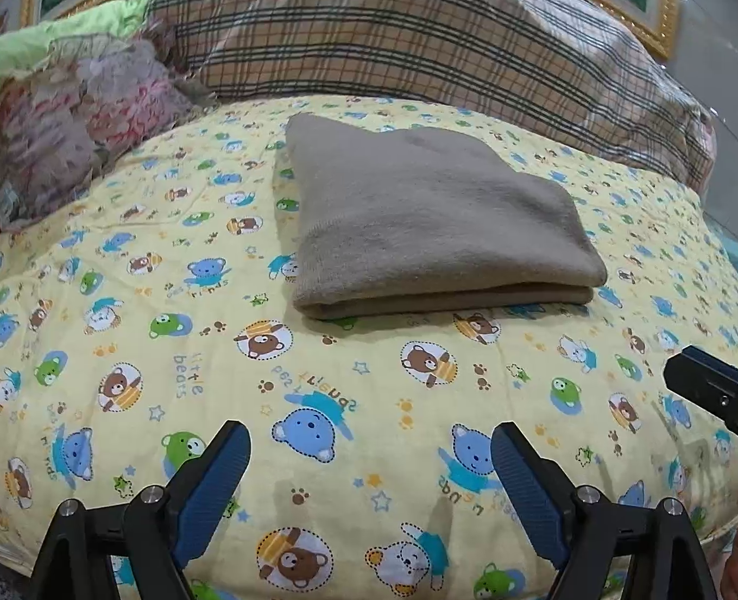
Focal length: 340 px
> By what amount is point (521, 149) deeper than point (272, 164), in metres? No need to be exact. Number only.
0.18
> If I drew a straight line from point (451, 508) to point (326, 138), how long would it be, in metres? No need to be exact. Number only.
0.35
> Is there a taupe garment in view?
Yes
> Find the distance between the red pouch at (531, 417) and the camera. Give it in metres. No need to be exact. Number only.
Not in this picture
